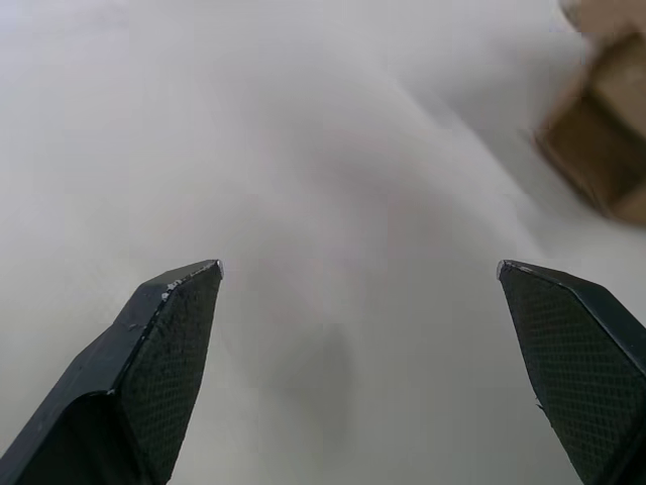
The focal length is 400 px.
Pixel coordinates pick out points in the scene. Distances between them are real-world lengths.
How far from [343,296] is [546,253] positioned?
85 millimetres

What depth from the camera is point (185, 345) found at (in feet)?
0.247

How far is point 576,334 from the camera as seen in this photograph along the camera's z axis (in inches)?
2.70

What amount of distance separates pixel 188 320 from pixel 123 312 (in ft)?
0.043

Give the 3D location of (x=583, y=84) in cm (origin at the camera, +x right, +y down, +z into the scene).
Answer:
(10.6, -6.4, 16.1)

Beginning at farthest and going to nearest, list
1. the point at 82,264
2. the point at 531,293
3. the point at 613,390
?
the point at 82,264 → the point at 531,293 → the point at 613,390

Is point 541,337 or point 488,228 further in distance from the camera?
point 488,228

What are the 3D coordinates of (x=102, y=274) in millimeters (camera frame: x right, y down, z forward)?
(-67, 10, 119)

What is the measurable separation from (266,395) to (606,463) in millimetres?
76

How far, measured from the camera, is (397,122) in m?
0.173

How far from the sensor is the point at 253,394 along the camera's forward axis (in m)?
0.107

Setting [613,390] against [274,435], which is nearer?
[613,390]

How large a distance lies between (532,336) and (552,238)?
8.9 cm

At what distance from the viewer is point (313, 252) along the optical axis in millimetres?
135

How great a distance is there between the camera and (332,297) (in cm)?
12.9

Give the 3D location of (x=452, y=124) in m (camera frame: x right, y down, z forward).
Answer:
(0.057, -0.052, 0.179)

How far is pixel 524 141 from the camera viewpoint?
18.3cm

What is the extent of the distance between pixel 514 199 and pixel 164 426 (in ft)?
0.499

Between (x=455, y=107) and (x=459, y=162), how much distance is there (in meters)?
0.032

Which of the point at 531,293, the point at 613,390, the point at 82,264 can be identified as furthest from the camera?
the point at 82,264

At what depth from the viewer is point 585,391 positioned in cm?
6.6

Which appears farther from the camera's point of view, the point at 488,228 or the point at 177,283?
the point at 488,228

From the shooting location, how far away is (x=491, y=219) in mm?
157
